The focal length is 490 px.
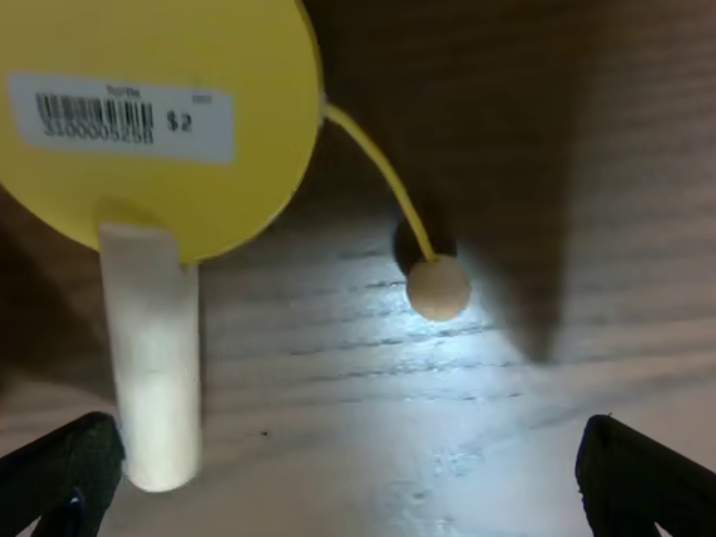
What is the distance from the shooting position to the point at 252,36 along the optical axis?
0.192 ft

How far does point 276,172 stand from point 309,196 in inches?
0.53

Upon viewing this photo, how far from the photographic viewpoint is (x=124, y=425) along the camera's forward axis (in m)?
0.086

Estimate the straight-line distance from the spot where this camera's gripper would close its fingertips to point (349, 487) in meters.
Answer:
0.035

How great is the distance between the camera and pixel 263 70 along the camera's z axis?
0.199 ft

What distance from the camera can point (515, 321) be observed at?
10.0cm

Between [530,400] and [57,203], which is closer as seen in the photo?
[57,203]

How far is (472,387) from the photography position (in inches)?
4.25

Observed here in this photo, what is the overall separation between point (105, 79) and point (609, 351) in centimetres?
10.6

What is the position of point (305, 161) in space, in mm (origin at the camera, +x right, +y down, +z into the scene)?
(-8, -15, 68)

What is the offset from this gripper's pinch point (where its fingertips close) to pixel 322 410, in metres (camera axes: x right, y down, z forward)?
(-0.004, -0.002, 0.013)

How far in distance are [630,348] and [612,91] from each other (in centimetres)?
5.7

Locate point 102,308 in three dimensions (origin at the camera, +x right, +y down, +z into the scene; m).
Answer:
(-0.048, 0.007, 0.089)

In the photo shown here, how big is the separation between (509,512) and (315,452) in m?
0.060

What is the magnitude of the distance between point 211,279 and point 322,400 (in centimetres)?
3.8

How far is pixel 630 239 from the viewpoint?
0.092m

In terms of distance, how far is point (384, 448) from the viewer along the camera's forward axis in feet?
0.380

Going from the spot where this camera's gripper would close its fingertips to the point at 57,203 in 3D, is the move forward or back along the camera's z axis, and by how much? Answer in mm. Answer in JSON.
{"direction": "back", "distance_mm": 28}

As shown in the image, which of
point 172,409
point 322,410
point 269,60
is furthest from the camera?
point 322,410

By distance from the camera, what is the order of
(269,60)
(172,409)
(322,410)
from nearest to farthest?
(269,60) → (172,409) → (322,410)

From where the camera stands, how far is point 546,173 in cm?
8.4

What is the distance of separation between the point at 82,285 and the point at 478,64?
0.077 m

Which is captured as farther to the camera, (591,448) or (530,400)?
(530,400)

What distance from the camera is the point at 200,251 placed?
0.073 metres

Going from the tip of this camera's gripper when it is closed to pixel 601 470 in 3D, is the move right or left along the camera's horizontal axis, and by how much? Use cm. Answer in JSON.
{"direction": "right", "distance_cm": 4.7}

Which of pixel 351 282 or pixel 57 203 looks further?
pixel 351 282

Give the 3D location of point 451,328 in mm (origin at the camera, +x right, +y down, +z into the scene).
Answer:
(19, 12, 99)
